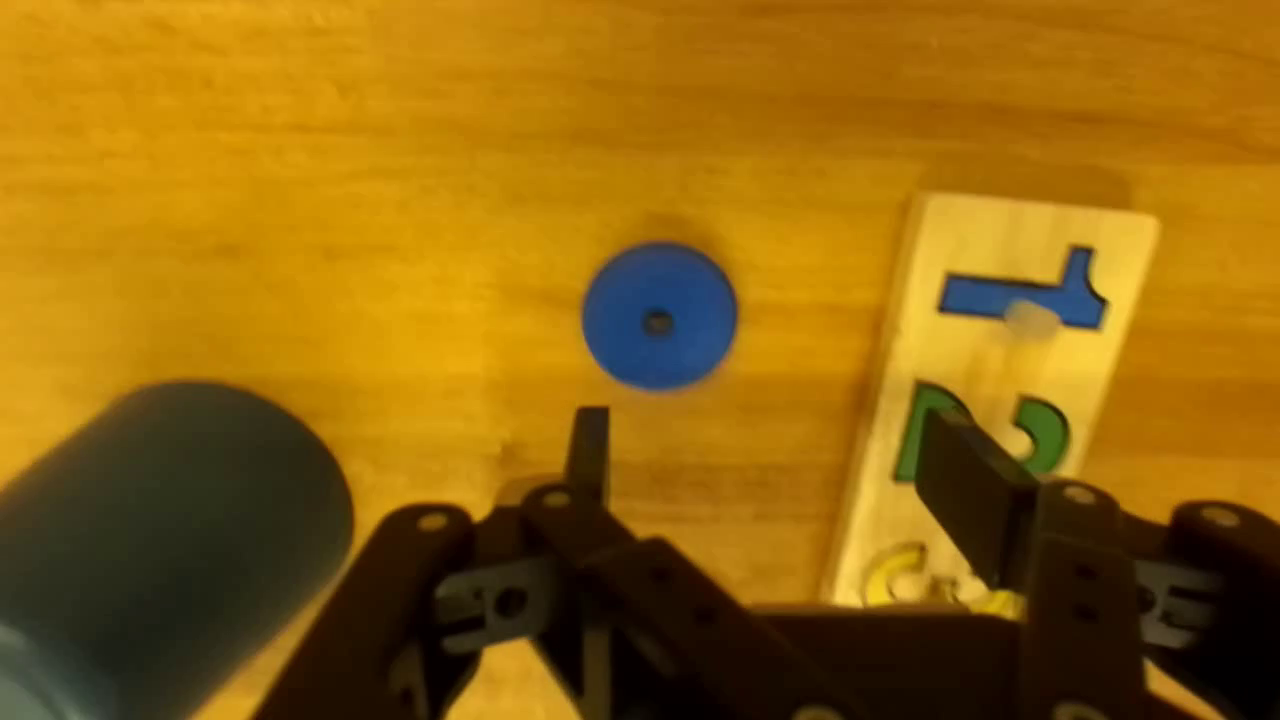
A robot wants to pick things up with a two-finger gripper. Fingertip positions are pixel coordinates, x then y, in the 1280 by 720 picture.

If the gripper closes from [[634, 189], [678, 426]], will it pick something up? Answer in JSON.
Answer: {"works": true}

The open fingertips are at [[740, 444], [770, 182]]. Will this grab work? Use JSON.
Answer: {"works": false, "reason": "slips"}

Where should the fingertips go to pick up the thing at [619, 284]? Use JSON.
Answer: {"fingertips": [[541, 309], [775, 319]]}

